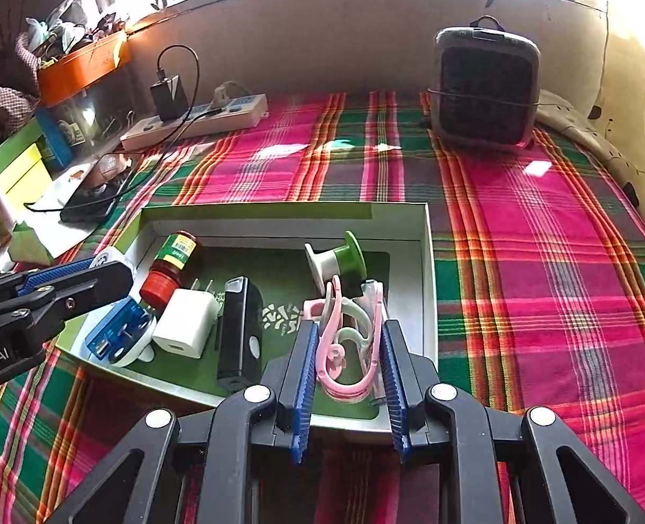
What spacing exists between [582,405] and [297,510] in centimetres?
16.6

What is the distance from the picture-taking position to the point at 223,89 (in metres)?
0.438

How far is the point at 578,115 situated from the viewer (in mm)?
344

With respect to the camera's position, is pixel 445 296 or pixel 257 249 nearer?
pixel 445 296

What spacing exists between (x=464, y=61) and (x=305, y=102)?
0.272 metres

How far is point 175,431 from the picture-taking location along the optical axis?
0.219 ft

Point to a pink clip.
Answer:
(342, 344)

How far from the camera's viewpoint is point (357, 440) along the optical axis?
136 mm

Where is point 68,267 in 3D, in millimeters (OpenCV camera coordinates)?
(-136, 4, 137)

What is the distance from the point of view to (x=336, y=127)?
15.16 inches

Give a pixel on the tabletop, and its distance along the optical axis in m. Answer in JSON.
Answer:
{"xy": [534, 264], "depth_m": 0.204}

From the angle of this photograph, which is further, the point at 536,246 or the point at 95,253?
the point at 95,253

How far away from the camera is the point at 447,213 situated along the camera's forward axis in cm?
25.3

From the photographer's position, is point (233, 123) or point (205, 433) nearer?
point (205, 433)

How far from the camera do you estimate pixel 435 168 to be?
297 mm

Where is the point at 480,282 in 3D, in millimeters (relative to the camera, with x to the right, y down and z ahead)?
(106, 14, 203)

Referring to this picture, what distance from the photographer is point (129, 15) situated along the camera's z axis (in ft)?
1.488

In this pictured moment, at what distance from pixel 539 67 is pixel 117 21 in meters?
0.727

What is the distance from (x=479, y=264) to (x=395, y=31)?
0.408m
